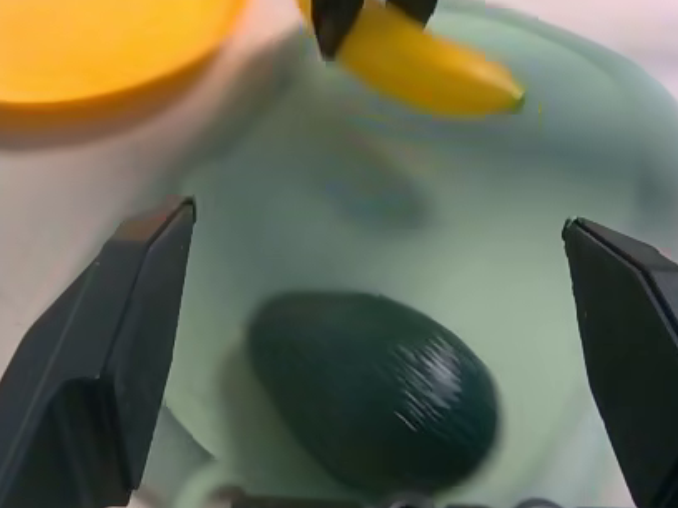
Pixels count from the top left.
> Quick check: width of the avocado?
5.3 centimeters, roughly.
